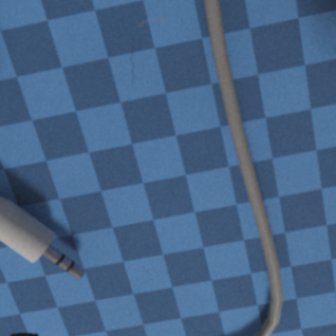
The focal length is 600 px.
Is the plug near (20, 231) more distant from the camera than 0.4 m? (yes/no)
No.

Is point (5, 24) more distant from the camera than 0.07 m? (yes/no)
Yes.

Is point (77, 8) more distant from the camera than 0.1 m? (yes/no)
Yes.

